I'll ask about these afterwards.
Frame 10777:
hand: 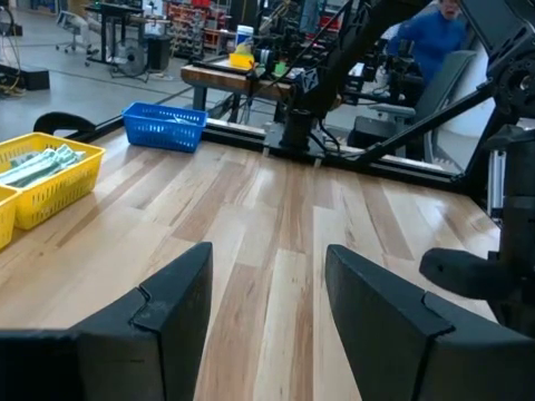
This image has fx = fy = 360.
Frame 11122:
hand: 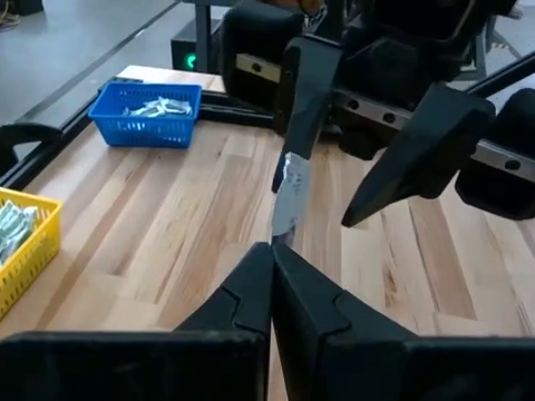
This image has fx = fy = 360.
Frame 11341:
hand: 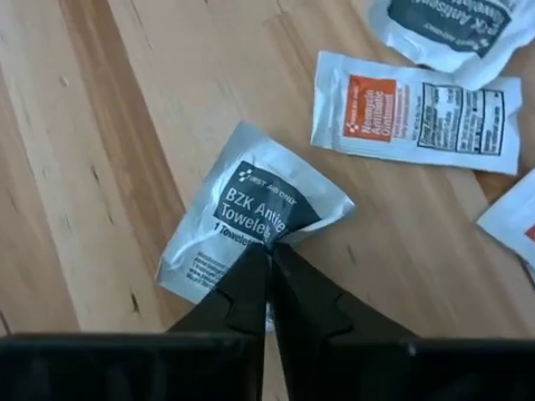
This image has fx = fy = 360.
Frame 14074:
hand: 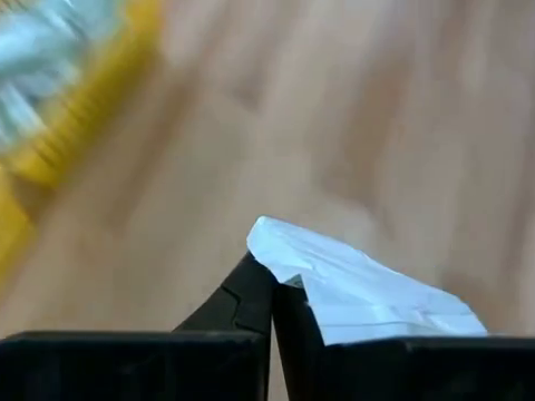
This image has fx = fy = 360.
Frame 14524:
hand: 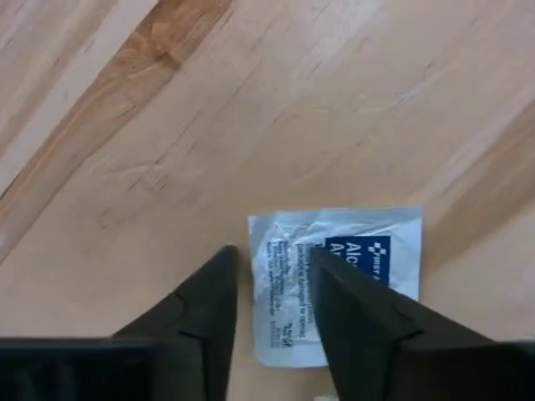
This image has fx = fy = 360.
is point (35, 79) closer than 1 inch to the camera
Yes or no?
no
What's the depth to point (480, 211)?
Approximately 3.6 inches.
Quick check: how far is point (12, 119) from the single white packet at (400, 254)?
Looks like 3.8 inches.
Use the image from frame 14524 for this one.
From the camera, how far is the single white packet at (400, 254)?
3.5 inches.
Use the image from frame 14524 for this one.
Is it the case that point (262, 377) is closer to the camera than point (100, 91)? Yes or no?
no
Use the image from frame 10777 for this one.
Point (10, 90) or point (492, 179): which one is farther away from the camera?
That would be point (10, 90).
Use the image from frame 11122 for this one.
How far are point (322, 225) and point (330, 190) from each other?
Somewhere around 2.7 inches.
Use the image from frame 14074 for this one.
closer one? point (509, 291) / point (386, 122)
Point (509, 291) is in front.
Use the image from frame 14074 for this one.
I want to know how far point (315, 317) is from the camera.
That's 2.6 inches.
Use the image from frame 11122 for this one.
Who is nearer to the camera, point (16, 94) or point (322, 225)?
point (322, 225)
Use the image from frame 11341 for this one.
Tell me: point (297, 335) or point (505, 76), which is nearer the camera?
Point (297, 335) is nearer the lens.
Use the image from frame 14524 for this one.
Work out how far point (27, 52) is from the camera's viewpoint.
That's 2.9 inches.
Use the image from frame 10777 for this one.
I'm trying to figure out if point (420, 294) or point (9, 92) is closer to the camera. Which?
Point (420, 294).
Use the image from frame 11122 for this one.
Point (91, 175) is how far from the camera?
18.7 inches from the camera.
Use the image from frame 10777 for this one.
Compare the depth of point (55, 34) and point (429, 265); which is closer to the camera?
The closer one is point (429, 265).
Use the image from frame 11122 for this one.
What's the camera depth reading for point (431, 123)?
Its depth is about 6.4 inches.
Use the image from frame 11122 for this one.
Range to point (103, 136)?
Approximately 20.1 inches.
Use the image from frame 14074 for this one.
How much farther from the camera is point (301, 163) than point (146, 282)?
Something like 1.3 inches.
